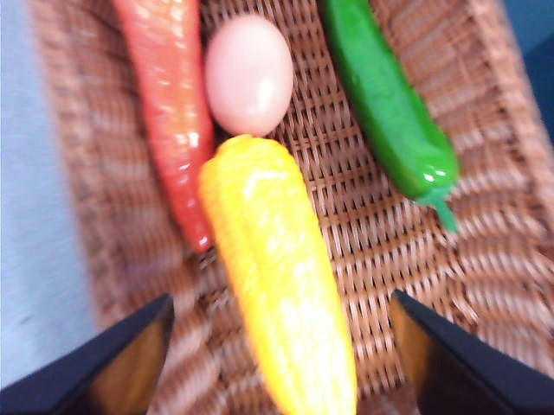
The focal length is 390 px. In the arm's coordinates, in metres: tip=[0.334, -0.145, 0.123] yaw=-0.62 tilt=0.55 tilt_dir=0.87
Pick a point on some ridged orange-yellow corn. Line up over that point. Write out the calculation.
Ridged orange-yellow corn: pixel (270, 244)
Spot straight below the gripper: (281, 298)
Gap right in the image ≈ -0.004 m
Gap up in the image ≈ 0.022 m
Image right, in the arm's axes = (cos(yaw), sin(yaw)) = (cos(-0.62), sin(-0.62)) = (0.814, -0.581)
Image up, in the arm's axes = (-sin(yaw), cos(yaw)) = (0.581, 0.814)
Move = gap right · image right + gap up · image up = -0.004 · (0.814, -0.581) + 0.022 · (0.581, 0.814) = (0.010, 0.020) m
New position = tip + move = (0.334, -0.145) + (0.010, 0.020) = (0.344, -0.125) m
Length of the move = √(0.010² + 0.020²) = 0.022 m
Already lined up (within 0.02 m)? 0.022 ≥ 0.02, so no
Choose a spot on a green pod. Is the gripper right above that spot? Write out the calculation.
Green pod: pixel (409, 143)
Spot straight below the gripper: (281, 298)
Gap right in the image ≈ 0.062 m
Gap up in the image ≈ 0.071 m
Image right, in the arm's axes = (cos(yaw), sin(yaw)) = (cos(-0.62), sin(-0.62)) = (0.814, -0.581)
Image up, in the arm's axes = (-sin(yaw), cos(yaw)) = (0.581, 0.814)
Move = gap right · image right + gap up · image up = 0.062 · (0.814, -0.581) + 0.071 · (0.581, 0.814) = (0.092, 0.022) m
New position = tip + move = (0.334, -0.145) + (0.092, 0.022) = (0.426, -0.123) m
Length of the move = √(0.092² + 0.022²) = 0.095 m
Lined up (within 0.02 m)? 0.095 ≥ 0.02, so no
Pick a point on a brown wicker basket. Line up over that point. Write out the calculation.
Brown wicker basket: pixel (486, 276)
Spot straight below the gripper: (281, 298)
Gap right in the image ≈ 0.105 m
Gap up in the image ≈ 0.008 m
Image right, in the arm's axes = (cos(yaw), sin(yaw)) = (cos(-0.62), sin(-0.62)) = (0.814, -0.581)
Image up, in the arm's axes = (-sin(yaw), cos(yaw)) = (0.581, 0.814)
Move = gap right · image right + gap up · image up = 0.105 · (0.814, -0.581) + 0.008 · (0.581, 0.814) = (0.090, -0.054) m
New position = tip + move = (0.334, -0.145) + (0.090, -0.054) = (0.424, -0.199) m
Length of the move = √(0.090² + (-0.054)²) = 0.105 m
Already lined up (within 0.02 m)? 0.105 ≥ 0.02, so no
